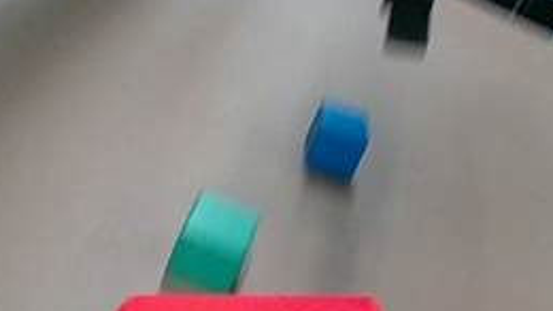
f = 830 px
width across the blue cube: 57 mm
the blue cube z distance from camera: 791 mm
